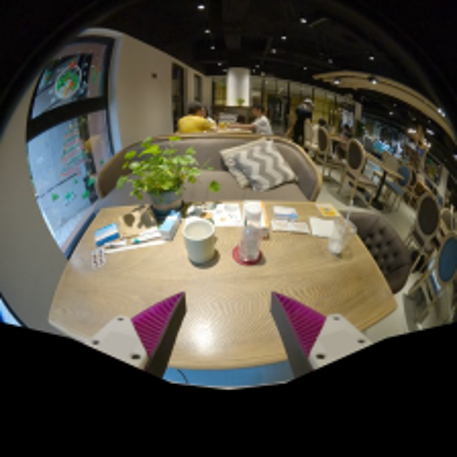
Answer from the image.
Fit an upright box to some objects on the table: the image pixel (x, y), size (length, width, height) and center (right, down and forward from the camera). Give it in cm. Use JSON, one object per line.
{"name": "white ceramic mug", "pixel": [198, 235], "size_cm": [8.9, 8.6, 9.6], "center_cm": [-8.1, 3.9, 49.7]}

